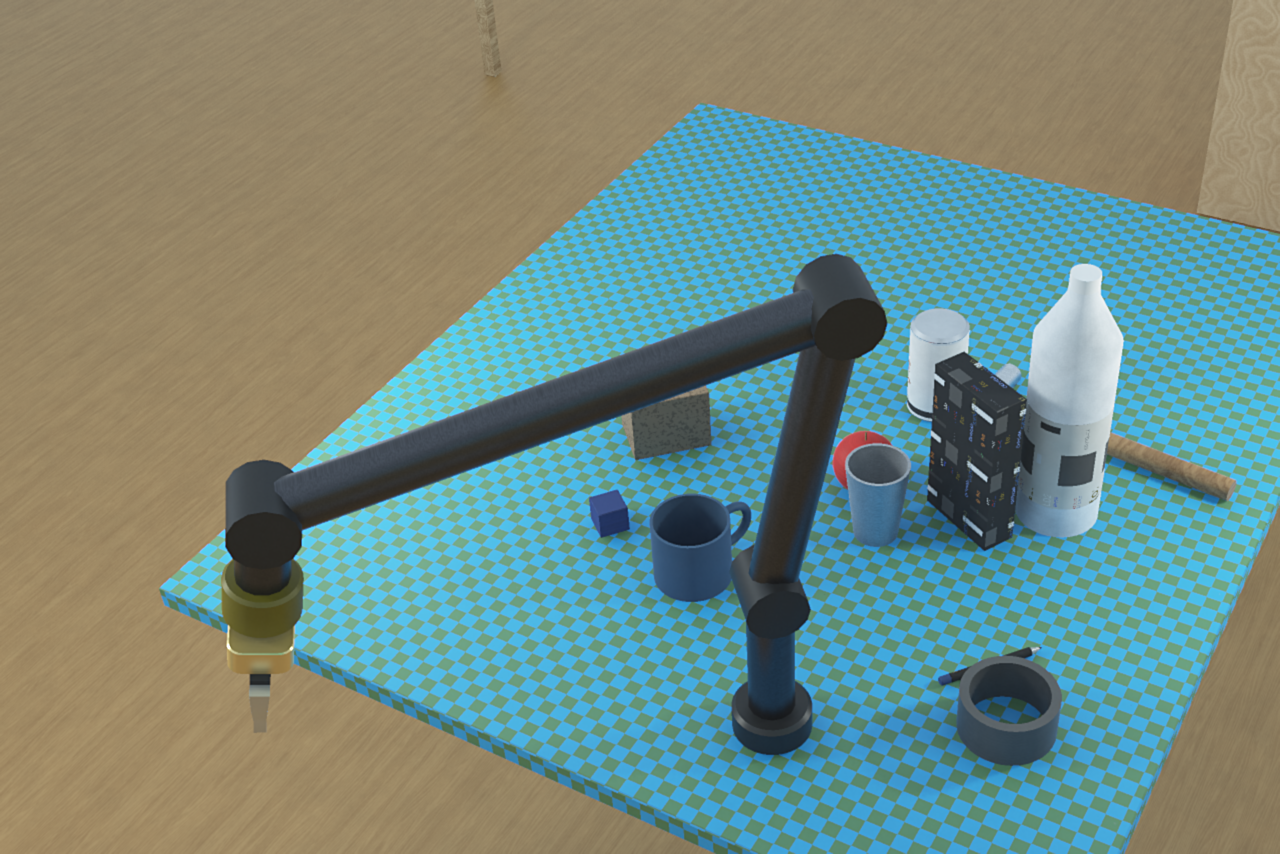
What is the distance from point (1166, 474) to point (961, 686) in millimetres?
430

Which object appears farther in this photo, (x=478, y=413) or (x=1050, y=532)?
(x=1050, y=532)

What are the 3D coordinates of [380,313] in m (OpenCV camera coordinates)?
(-0.596, -0.261, 3.812)

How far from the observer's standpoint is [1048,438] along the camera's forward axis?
5.587 ft

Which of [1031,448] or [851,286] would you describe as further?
[1031,448]

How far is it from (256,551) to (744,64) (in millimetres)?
3601

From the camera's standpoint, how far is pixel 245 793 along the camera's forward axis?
275.0cm

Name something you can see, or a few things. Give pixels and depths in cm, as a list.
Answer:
- cup (877, 492): 172.3 cm

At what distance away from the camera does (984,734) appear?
5.029 ft

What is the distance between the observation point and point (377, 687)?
1.678 meters

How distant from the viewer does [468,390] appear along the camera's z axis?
204.6 cm

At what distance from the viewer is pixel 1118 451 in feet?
6.082

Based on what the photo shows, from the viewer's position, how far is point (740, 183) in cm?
238.5

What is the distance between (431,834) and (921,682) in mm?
1263

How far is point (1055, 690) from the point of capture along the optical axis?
155.0 centimetres

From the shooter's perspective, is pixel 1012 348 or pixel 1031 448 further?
pixel 1012 348

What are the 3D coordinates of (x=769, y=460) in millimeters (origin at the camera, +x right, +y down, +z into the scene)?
(149, 38, 1907)

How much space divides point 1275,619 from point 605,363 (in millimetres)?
2013
